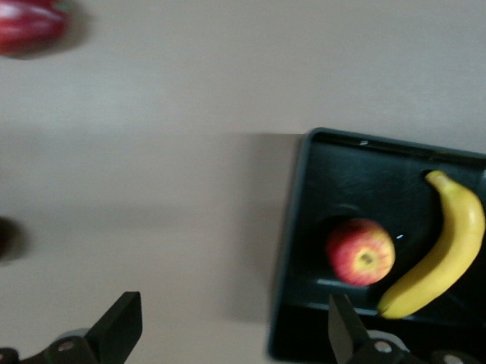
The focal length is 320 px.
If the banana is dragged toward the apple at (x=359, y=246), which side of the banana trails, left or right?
right
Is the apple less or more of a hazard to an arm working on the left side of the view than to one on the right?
less
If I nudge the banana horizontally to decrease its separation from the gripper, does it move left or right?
left
